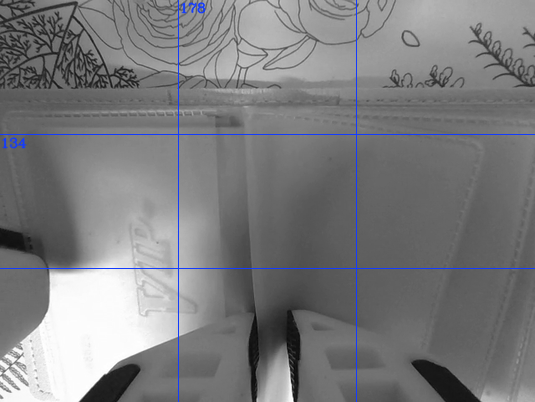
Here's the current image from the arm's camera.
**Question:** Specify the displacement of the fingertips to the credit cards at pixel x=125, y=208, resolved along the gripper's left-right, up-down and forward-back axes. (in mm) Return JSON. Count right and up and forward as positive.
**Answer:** {"right_mm": -38, "up_mm": 34, "forward_mm": 6}

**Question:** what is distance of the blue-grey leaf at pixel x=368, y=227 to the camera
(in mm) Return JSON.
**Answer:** {"answer_mm": 76}

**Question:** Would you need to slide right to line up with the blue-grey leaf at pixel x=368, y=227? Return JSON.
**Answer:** {"answer": true}

